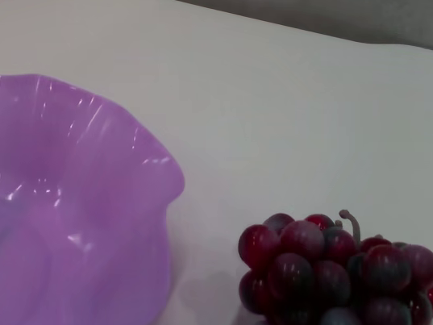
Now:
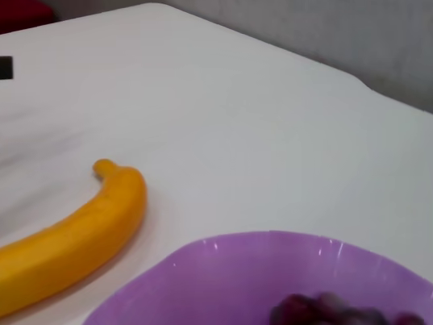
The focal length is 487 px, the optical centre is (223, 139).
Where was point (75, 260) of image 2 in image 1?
out of view
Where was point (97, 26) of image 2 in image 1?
out of view
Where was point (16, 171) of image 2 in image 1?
out of view
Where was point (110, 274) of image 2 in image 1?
out of view
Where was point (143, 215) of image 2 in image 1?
out of view
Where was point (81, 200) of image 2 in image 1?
out of view
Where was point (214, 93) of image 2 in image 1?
out of view
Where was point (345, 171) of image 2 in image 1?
[63, 47]
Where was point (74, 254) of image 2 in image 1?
out of view
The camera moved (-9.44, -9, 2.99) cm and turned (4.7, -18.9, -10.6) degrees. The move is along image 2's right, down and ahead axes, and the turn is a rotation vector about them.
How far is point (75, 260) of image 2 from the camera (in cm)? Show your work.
Match in image 1: out of view, so can't triangulate
Depth ≈ 31.8 cm
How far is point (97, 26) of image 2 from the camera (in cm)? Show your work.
Match in image 1: out of view, so can't triangulate
Depth ≈ 77.9 cm
